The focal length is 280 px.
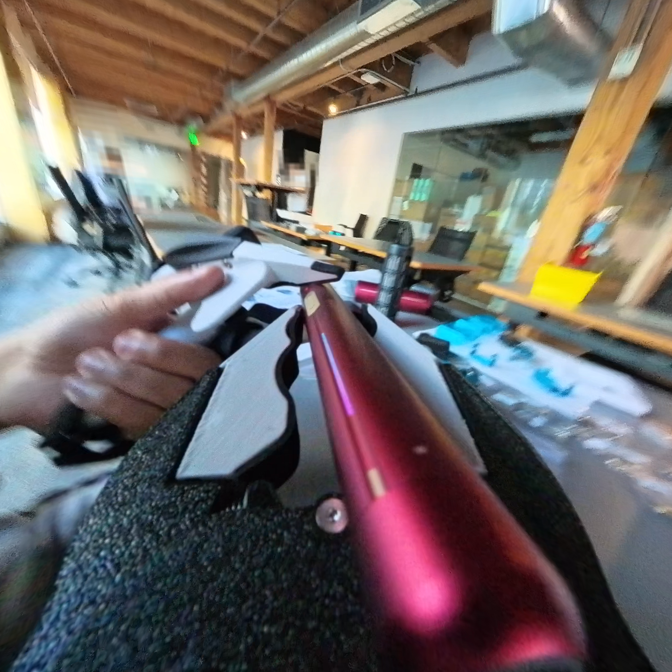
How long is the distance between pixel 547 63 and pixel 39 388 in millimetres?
4155

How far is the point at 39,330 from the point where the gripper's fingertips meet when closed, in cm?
17.3

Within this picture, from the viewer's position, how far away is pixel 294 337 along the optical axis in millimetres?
110

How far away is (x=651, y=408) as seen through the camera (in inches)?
19.33

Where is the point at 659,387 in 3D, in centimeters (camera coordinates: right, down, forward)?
(150.3, 23.8, 130.9)

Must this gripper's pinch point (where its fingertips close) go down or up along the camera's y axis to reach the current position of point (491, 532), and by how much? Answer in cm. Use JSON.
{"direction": "down", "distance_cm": 4.9}

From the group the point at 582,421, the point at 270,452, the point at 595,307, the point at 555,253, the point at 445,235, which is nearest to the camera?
the point at 270,452

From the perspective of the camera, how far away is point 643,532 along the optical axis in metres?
0.26

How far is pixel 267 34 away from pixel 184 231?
4.51 metres

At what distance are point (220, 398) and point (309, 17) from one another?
5563mm

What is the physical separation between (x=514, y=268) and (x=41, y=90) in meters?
7.58

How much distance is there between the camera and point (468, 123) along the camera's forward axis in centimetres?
416.2

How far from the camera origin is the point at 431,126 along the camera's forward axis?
464.5 centimetres

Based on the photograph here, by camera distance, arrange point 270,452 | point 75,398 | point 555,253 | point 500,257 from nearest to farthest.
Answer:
1. point 270,452
2. point 75,398
3. point 555,253
4. point 500,257

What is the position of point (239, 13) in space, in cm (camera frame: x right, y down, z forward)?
(-125.3, -421.2, 367.8)

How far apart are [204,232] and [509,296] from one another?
1.59m

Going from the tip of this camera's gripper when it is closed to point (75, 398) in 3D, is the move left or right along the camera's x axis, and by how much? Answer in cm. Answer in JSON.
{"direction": "left", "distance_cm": 13.5}

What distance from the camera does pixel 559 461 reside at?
330 mm

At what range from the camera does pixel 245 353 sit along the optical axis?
0.324 feet

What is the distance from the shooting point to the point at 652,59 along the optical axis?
1.74m

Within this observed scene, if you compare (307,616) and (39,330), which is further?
(39,330)

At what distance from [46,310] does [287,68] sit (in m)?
4.75

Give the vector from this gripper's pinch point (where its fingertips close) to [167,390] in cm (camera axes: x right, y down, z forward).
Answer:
(-9.6, 4.6, 1.0)

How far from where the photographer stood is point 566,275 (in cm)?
128.4

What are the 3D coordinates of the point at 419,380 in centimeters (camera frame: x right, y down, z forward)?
(2.6, 1.4, 8.7)

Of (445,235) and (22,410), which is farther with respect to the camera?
(445,235)

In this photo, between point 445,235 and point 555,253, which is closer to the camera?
point 555,253
